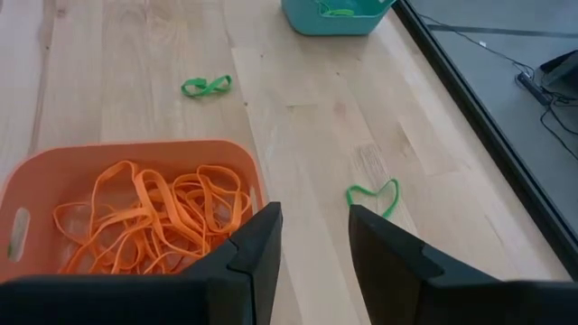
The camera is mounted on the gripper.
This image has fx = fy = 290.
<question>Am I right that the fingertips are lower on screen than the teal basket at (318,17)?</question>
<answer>Yes.</answer>
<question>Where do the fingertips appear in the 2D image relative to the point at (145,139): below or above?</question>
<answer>Below.</answer>
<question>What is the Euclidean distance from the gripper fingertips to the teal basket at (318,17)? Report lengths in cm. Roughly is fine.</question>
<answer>Approximately 34 centimetres.</answer>
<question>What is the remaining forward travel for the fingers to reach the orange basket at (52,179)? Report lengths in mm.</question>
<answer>Approximately 88 millimetres.</answer>
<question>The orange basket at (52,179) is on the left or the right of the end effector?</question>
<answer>Left.</answer>
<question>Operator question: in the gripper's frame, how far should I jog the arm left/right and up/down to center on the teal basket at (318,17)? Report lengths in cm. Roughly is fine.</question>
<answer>Right by 3 centimetres and up by 10 centimetres.</answer>
